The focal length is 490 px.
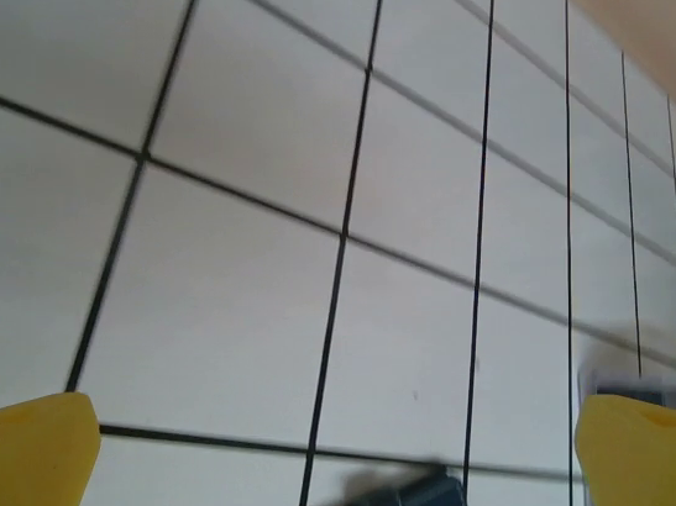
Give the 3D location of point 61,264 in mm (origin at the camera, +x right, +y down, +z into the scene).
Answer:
(-96, 4, 167)

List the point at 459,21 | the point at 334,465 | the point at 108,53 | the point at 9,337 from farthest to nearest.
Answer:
the point at 459,21
the point at 334,465
the point at 108,53
the point at 9,337

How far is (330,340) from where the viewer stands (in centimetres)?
22.7

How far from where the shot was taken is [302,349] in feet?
0.712

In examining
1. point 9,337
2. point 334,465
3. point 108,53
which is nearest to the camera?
point 9,337

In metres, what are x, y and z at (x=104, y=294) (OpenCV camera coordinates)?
(-0.084, 0.015, 0.173)

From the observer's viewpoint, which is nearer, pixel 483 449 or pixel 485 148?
pixel 483 449

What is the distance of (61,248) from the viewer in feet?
0.550

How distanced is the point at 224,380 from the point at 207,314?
0.027 m

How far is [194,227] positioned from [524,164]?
249 millimetres

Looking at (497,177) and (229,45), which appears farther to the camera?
(497,177)

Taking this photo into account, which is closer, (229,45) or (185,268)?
(185,268)

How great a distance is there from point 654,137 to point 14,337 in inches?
22.31

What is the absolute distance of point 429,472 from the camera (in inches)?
9.75

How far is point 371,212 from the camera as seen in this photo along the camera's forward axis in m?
0.254

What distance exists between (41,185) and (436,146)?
8.31 inches

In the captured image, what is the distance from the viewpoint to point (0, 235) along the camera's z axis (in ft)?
0.517

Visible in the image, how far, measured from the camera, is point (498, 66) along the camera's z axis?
1.150 ft

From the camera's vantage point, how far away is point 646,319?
1.367 feet

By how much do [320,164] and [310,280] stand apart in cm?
5.8

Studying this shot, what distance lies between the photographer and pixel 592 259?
0.380 meters

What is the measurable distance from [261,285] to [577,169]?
300mm

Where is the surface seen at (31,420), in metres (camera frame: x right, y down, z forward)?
(-0.049, 0.027, 0.078)
